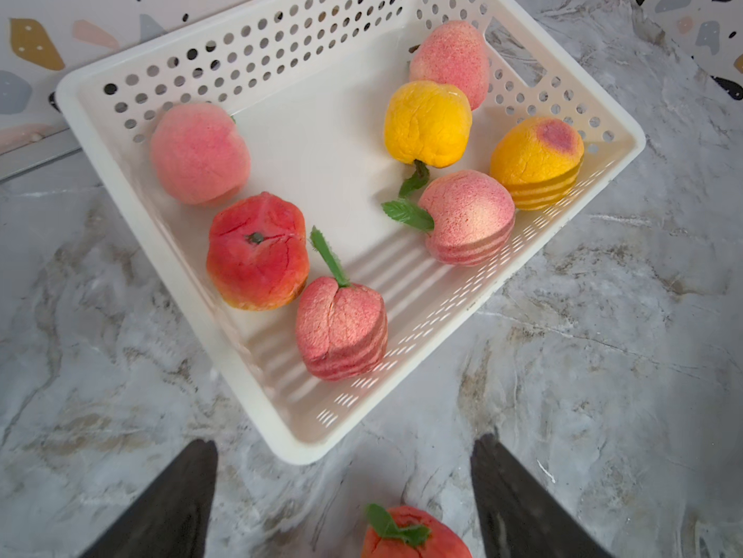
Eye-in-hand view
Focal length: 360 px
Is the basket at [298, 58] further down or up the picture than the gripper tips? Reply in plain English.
In the picture, the basket at [298, 58] appears further up.

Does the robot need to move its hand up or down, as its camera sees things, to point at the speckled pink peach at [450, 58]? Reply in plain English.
Needs to go up.

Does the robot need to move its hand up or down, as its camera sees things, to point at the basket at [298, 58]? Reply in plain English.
Needs to go up.

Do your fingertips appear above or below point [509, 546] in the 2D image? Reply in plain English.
In the 2D image, the fingertips are above point [509, 546].

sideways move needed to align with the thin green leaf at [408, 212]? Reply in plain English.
For the thin green leaf at [408, 212]: 5.1 cm right.

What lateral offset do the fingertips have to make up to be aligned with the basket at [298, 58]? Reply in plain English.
Approximately 4.1 cm left.

